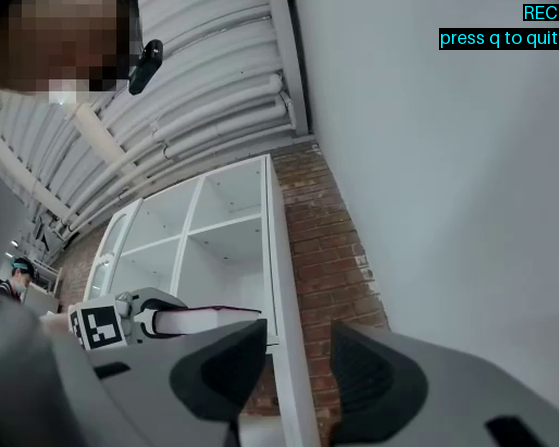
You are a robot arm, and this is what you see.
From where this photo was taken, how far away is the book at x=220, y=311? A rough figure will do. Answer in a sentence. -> The book at x=220, y=311 lies at roughly 10 in from the camera.
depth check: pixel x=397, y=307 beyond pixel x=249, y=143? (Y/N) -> N
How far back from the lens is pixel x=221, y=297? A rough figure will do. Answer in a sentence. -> Measured from the camera, pixel x=221, y=297 is 23 in away.
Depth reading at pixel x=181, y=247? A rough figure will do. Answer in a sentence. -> In this image, the depth of pixel x=181, y=247 is roughly 19 in.
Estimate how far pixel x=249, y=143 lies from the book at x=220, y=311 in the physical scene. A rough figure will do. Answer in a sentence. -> Measured in 3D, the distance from the book at x=220, y=311 to pixel x=249, y=143 is 53 in.
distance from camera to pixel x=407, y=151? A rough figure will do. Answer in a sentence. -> From the viewpoint of this photo, pixel x=407, y=151 is 11 in away.
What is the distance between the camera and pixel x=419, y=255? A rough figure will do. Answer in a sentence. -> From where the picture was taken, pixel x=419, y=255 is about 11 in away.
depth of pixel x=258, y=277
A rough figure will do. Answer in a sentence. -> Pixel x=258, y=277 is at a depth of 24 in.
